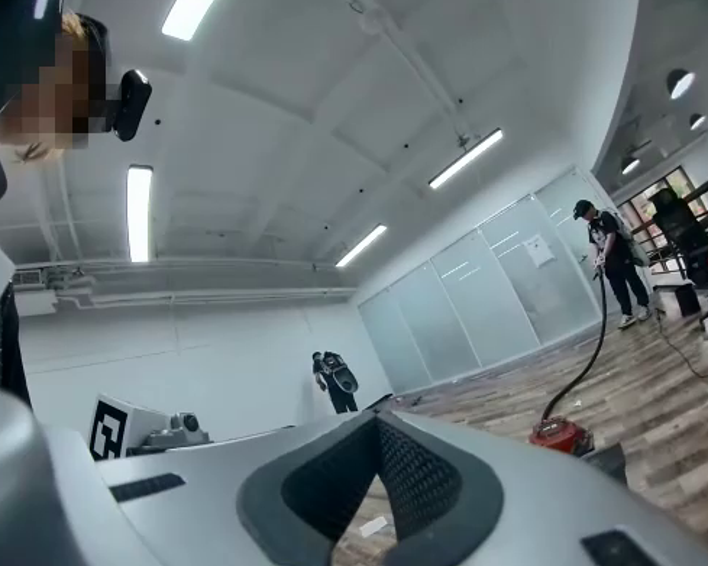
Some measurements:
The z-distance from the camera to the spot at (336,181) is 145.9 in.
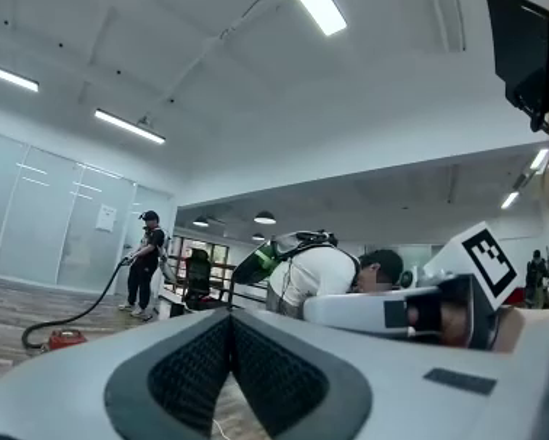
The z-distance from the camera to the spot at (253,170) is 141.5 in.
